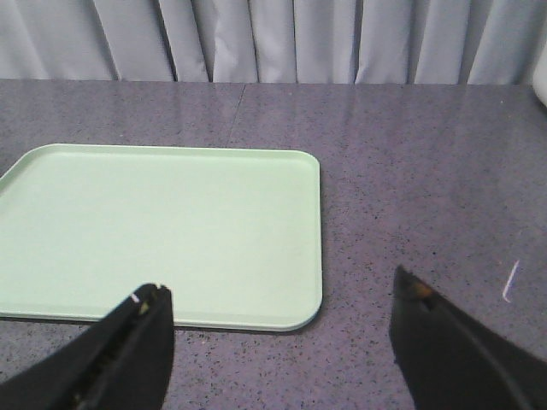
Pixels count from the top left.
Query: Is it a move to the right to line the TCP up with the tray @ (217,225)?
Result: No.
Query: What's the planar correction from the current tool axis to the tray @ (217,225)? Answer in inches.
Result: Left: 2.4 inches, down: 4.5 inches.
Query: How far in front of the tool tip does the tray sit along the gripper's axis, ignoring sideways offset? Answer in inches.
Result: 11.9 inches.
